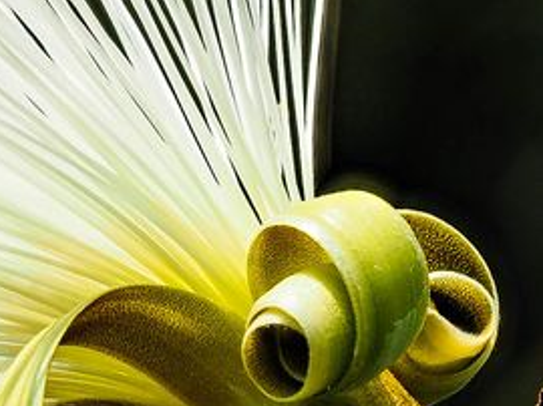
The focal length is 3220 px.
Width-wise, the petal curl spiral at (332, 296) comes in at 0.8 in.
